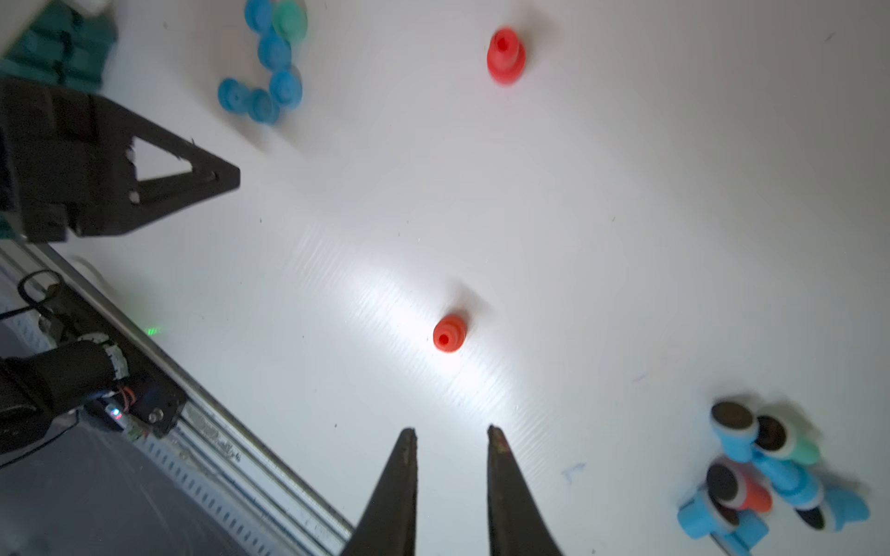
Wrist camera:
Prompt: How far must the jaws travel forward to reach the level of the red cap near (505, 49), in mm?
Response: 170 mm

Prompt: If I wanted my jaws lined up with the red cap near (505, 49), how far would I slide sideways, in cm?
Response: Right: 3 cm

